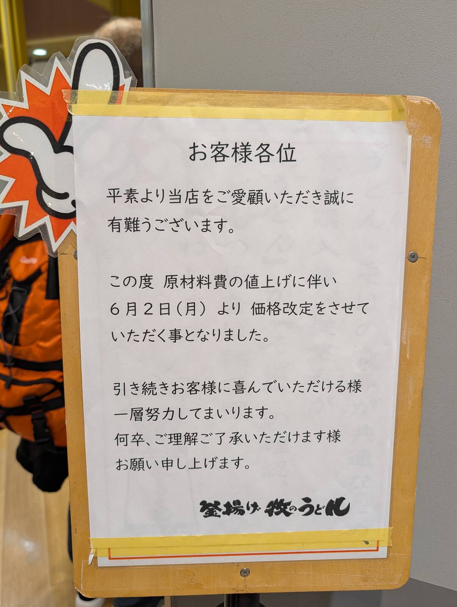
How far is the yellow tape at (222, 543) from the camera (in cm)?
42.3
